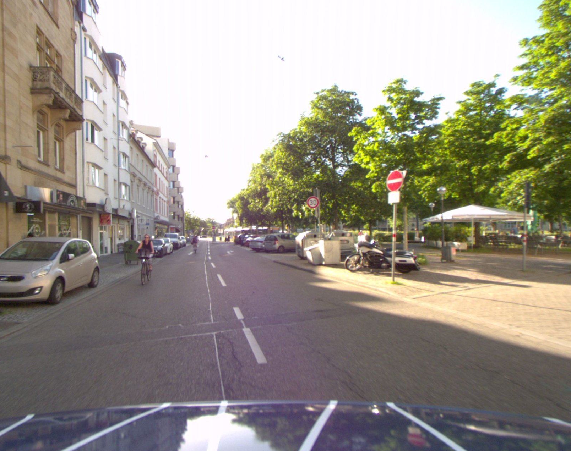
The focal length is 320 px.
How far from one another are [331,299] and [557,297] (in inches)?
197

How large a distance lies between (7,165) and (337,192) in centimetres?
1707

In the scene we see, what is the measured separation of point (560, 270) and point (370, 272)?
6492 mm

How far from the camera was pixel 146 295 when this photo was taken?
28.5ft

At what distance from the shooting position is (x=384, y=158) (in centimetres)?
1412

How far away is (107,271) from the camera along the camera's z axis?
1402 centimetres

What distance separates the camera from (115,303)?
7550 millimetres

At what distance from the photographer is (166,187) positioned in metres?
56.9

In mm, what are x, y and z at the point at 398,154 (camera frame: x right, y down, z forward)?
(4495, -2933, 14912)

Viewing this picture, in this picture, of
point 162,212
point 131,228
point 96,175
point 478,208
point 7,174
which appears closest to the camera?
point 7,174

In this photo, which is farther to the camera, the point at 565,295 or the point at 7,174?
the point at 7,174

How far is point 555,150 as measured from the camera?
61.2 feet

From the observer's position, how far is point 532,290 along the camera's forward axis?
9515 millimetres

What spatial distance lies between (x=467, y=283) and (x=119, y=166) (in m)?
25.9

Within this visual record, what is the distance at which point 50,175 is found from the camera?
14336 millimetres

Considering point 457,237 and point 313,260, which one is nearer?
point 313,260

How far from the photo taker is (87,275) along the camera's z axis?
8.53 m

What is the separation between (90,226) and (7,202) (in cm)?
1753

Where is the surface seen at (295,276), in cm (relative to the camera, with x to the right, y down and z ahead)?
(24, 190, 1211)

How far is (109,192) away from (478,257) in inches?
932

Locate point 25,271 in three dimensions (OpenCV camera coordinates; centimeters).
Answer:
(-588, 103, 626)

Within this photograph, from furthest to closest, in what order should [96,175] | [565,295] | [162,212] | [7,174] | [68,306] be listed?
[162,212]
[96,175]
[7,174]
[565,295]
[68,306]

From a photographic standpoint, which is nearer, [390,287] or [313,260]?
[390,287]
